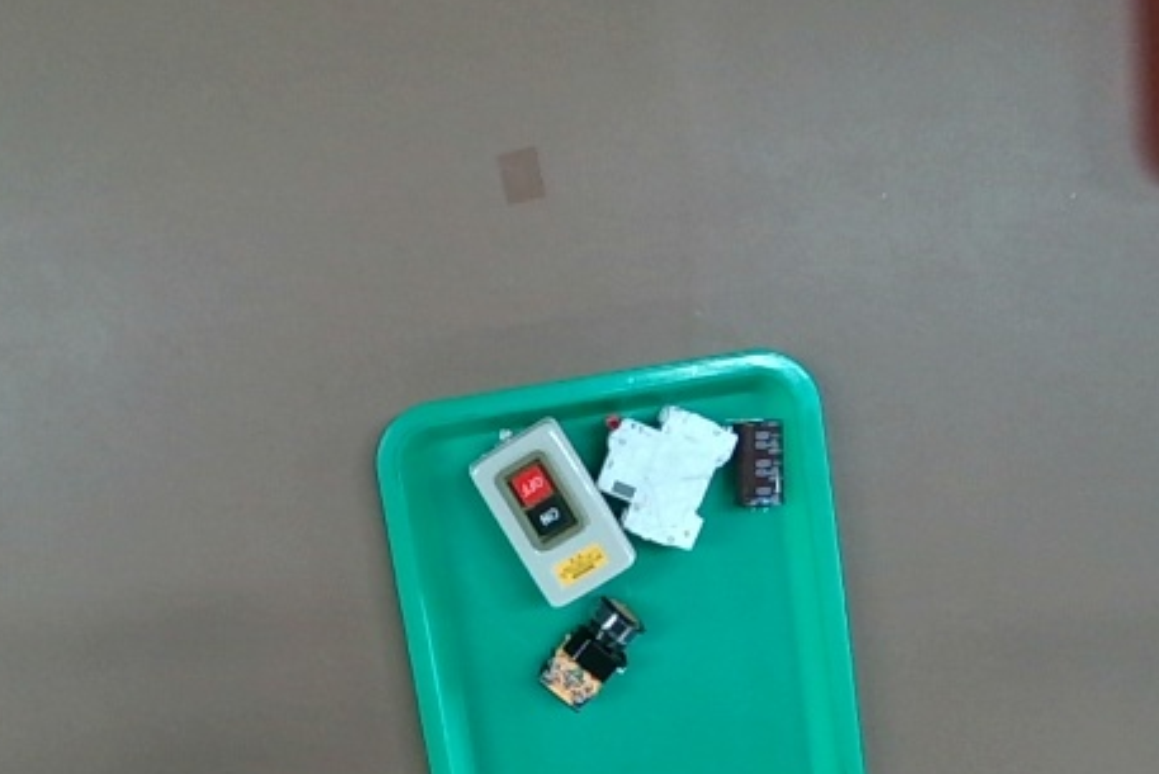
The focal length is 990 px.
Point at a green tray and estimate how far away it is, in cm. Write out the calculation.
Pixel: (711, 765)
Edges: (414, 670), (843, 608)
Apparent size = √((843 - 414)² + (670 - 608)²) = 433 px
True size ≈ 26.5 cm
Distance from the camera = focal length × true size / apparent size = 990 × 26.5 / 433 = 60.6 cm
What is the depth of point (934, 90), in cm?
56.9
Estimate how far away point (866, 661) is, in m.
0.62
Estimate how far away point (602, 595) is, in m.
0.61
